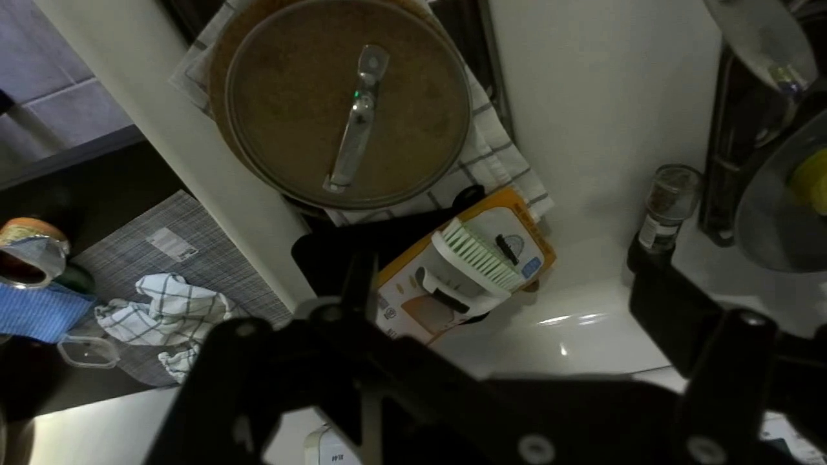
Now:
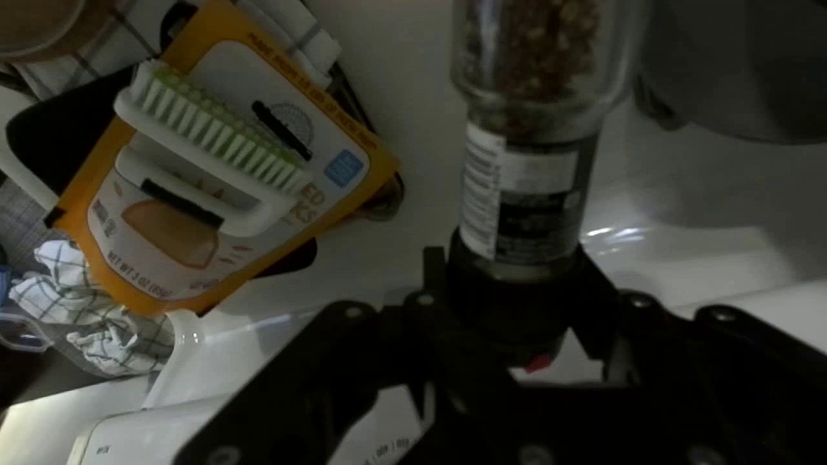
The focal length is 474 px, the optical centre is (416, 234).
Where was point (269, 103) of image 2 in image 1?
[505, 235]
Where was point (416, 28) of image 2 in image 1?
[585, 184]
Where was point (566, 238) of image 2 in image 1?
moved
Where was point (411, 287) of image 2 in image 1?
[516, 323]
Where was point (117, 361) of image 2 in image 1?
hidden
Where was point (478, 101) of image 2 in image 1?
moved
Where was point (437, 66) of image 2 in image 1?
[589, 202]
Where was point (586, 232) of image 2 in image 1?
hidden
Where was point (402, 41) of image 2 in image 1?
[574, 190]
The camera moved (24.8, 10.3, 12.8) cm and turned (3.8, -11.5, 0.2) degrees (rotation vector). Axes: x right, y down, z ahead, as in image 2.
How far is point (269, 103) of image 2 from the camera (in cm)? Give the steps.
In image 1: (505, 235)
Lens distortion: small
Without the rotation = (505, 235) rotated by (-3.8, 11.5, -0.2) degrees = (609, 267)
Shift in x = 609 - 269 = 340 px
Pixels from centre = 609 - 416 = 193 px
Depth = (focal length · move right - pixels from centre · move ahead) / shift = (474 · 24.8 - 193 · 12.8) / 340 = (11755.2 - 2470.4) / 340 = 9284.8 / 340 = 27.3 cm
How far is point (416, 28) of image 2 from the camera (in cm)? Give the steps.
In image 1: (585, 184)
Lens distortion: small
Without the rotation = (585, 184) rotated by (-3.8, 11.5, -0.2) degrees = (701, 212)
Shift in x = 701 - 416 = 285 px
Pixels from centre = 701 - 416 = 285 px
Depth = (focal length · move right - pixels from centre · move ahead) / shift = (474 · 24.8 - 285 · 12.8) / 285 = (11755.2 - 3648) / 285 = 8107.2 / 285 = 28.4 cm
